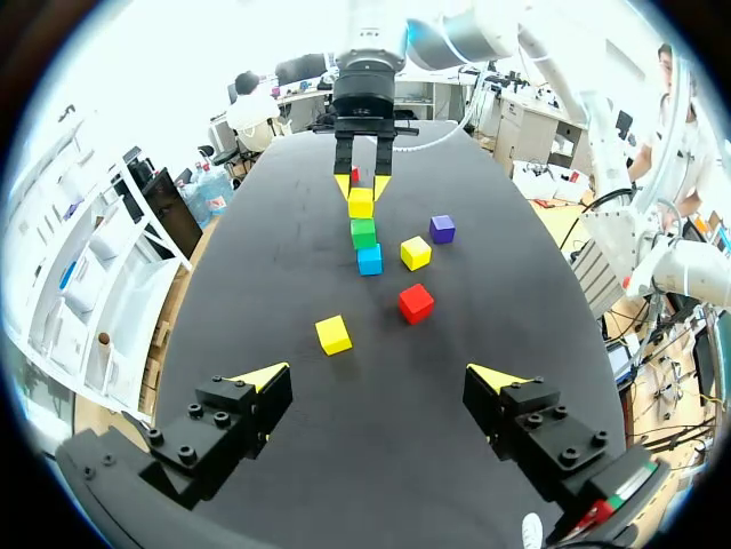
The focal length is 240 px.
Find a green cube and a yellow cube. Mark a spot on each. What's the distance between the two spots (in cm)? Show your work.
Green cube: at (361, 228), depth ≈ 30.5 cm
Yellow cube: at (331, 328), depth ≈ 25.6 cm
Offset across the image ≈ 12.3 cm
Depth offset = 30.5 - 25.6 = 4.9 cm
Total distance = sqrt(offset across the image^2 + depth offset^2) = sqrt(12.3^2 + 4.9^2) = 13.2 cm
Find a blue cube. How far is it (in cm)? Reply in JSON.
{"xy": [369, 256], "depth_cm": 31.2}
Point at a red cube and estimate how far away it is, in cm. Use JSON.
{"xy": [415, 300], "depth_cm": 27.0}
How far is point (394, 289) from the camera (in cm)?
31.6
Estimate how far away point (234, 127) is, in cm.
151.6
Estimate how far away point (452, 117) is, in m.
2.398
